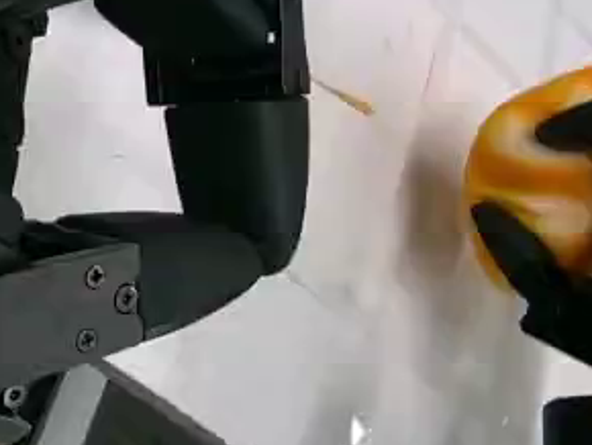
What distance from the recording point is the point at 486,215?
335 mm

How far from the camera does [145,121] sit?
0.290 metres

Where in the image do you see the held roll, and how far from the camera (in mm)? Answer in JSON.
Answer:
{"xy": [554, 199], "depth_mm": 329}

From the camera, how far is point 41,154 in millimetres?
259

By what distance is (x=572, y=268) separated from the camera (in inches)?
12.94

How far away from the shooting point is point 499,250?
0.332 metres

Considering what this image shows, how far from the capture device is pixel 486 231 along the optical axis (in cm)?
33.5

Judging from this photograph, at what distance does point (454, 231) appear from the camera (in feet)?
1.342
